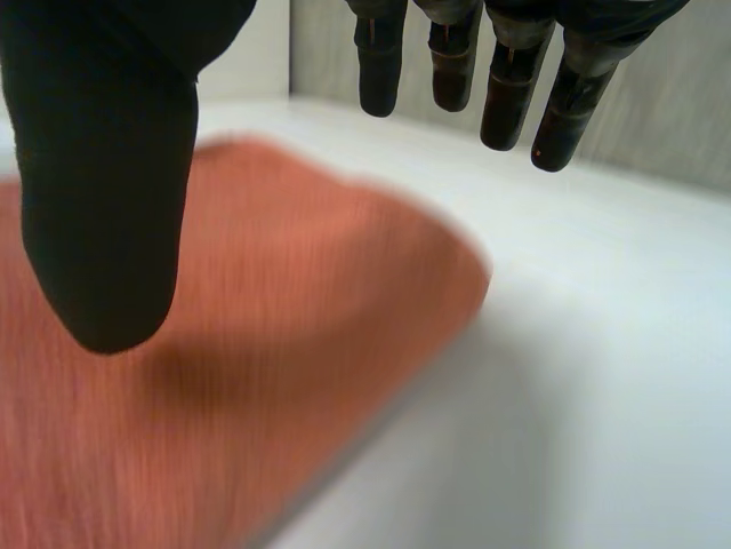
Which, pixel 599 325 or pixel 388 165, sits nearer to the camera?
pixel 599 325

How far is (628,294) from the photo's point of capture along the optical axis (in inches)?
11.26

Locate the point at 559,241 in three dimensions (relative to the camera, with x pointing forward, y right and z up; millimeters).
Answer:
(346, 153, 22)

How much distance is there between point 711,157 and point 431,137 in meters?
0.33

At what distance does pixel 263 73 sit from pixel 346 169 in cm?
47.5

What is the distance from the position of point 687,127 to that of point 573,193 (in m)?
0.18

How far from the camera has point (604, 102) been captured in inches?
21.77

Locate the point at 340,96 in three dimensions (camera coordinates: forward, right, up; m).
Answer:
(0.822, -0.038, 0.318)

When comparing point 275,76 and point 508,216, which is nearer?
point 508,216

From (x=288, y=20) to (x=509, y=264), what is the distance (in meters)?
0.72

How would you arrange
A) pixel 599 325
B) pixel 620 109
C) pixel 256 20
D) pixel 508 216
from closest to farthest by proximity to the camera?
pixel 599 325
pixel 508 216
pixel 620 109
pixel 256 20

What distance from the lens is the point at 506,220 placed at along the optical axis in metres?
0.38

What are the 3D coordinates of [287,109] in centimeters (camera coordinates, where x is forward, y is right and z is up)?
(75.0, -12.4, 27.0)

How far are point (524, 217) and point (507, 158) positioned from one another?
0.712ft

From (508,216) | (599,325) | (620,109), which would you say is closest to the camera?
(599,325)

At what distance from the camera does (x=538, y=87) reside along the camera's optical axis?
23.59 inches

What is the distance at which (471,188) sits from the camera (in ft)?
1.46

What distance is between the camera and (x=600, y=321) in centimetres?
25.4

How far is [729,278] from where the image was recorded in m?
0.33

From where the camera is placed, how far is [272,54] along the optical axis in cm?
82.1

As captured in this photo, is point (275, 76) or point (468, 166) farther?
point (275, 76)

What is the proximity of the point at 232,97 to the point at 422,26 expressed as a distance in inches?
13.65

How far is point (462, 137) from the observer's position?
65.9cm
